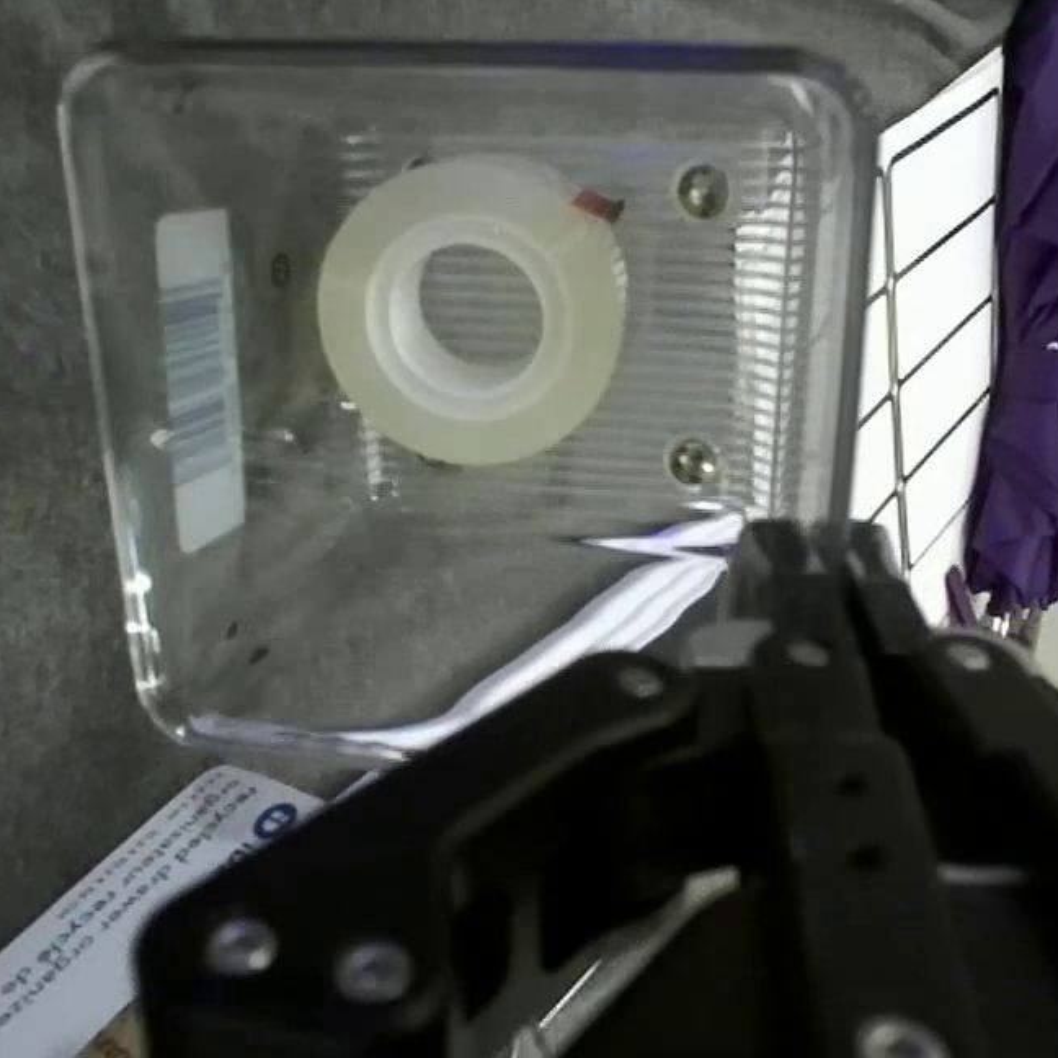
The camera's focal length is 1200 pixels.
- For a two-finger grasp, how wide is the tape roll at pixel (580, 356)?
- Roughly 6.1 centimetres.
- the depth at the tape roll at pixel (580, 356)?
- Roughly 23.7 centimetres.
